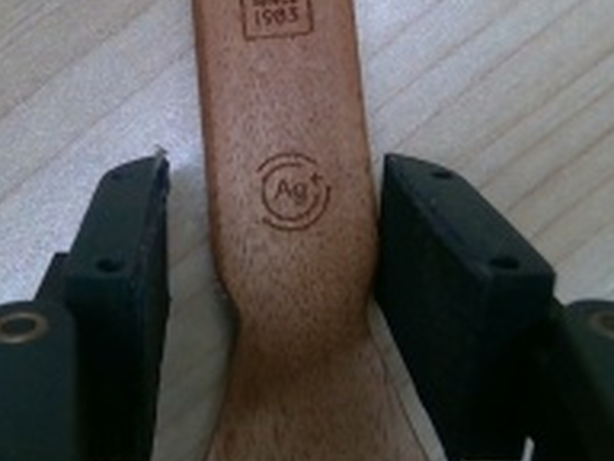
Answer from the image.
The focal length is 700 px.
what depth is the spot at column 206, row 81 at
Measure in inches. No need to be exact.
Depth: 4 inches.
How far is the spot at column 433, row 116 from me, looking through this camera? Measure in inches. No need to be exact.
It's 5 inches away.
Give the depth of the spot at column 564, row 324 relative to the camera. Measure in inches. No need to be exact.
About 3 inches.
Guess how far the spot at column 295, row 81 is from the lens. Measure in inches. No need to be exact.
It's about 4 inches away.
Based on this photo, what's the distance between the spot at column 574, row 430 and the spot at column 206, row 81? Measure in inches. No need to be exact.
I'd say 3 inches.
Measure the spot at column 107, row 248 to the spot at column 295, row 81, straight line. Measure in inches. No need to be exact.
I get 2 inches.
